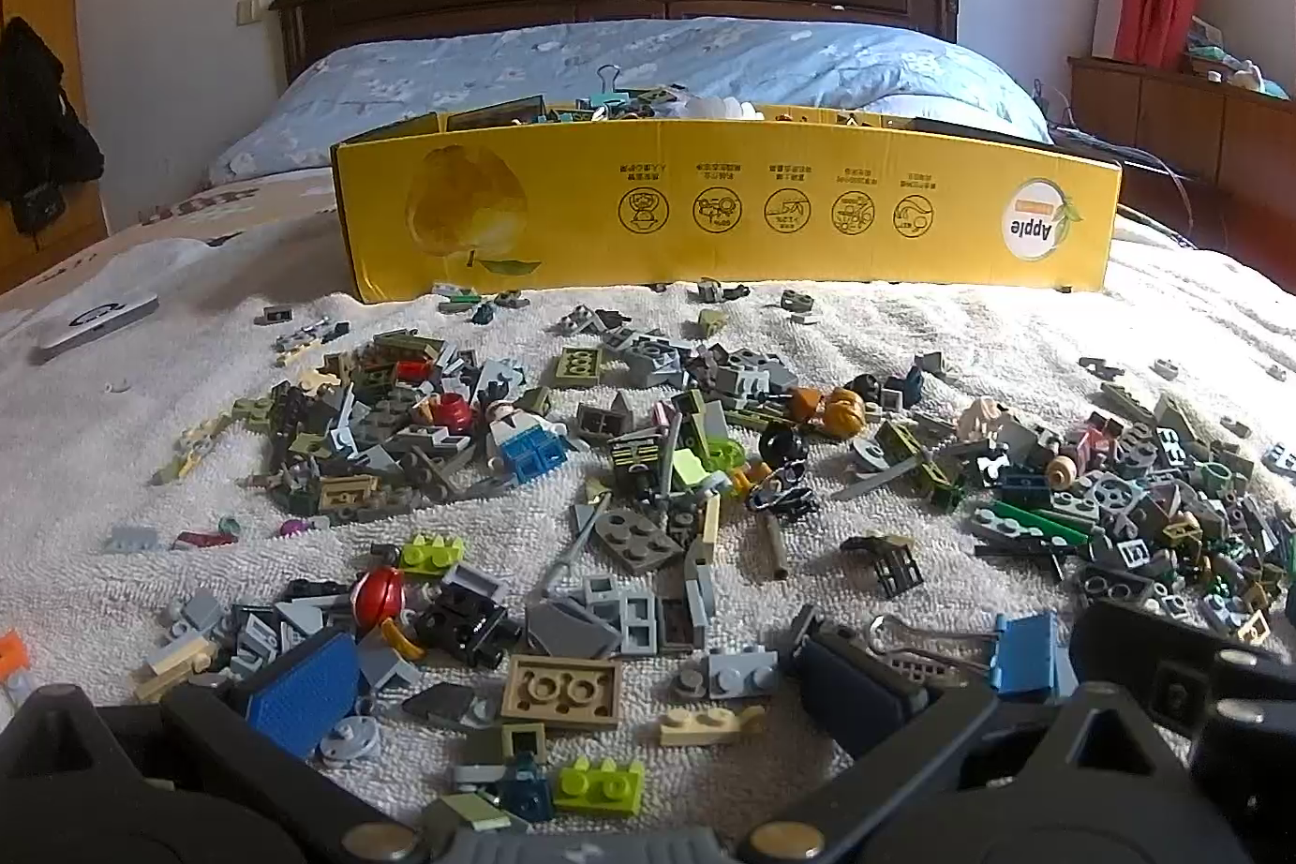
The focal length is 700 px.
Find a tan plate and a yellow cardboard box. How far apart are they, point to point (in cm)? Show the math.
Tan plate: pixel (561, 690), depth ≈ 14.2 cm
Yellow cardboard box: pixel (723, 204), depth ≈ 35.6 cm
Gap in the image plane ≈ 20.7 cm
Depth gap = 35.6 − 14.2 = 21.4 cm
Distance = √(gap in the image plane² + depth gap²) = √(20.7² + 21.4²) = 29.8 cm
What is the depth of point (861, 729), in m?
0.110
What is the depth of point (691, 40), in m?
1.388
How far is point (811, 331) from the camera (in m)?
0.298
